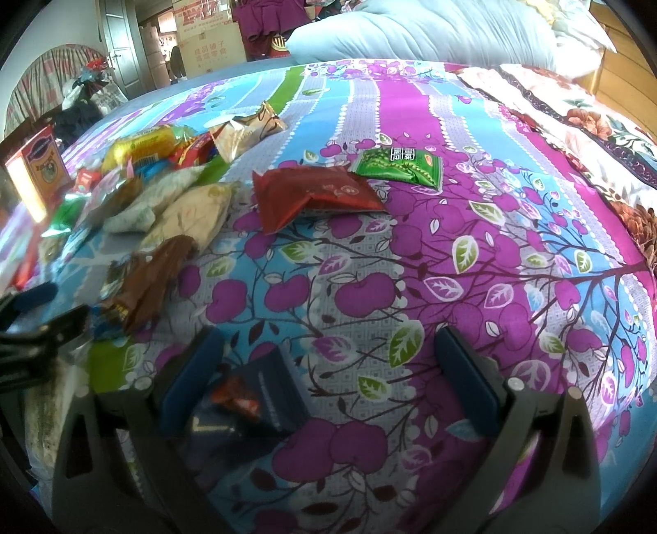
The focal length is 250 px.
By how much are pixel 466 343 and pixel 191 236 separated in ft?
0.497

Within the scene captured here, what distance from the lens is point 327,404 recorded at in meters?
0.085

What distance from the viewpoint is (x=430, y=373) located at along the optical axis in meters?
0.089

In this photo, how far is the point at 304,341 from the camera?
0.340ft

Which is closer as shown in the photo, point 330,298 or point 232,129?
point 330,298

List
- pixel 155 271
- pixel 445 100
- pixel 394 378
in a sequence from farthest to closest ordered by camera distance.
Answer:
pixel 445 100
pixel 155 271
pixel 394 378

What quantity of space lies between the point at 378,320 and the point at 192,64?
179.5 centimetres

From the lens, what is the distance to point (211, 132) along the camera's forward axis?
0.210 meters

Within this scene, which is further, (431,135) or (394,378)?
(431,135)

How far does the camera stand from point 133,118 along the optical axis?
1.580 ft

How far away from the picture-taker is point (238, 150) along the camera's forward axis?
22.1cm

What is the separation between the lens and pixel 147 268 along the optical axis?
113mm

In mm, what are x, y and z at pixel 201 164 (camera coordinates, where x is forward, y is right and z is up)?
(215, -121, 95)

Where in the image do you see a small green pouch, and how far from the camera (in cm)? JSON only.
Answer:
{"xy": [400, 166], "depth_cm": 16.7}

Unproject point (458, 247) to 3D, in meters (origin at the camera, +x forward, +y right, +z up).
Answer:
(0.129, 0.076, 0.008)

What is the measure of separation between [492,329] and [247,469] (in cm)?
11.9

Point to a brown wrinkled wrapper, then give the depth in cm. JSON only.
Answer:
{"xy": [148, 284], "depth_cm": 10.8}

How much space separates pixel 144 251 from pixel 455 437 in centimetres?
19.0

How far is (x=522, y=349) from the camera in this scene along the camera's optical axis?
0.084m

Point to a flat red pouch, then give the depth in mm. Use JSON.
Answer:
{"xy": [312, 193], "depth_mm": 138}
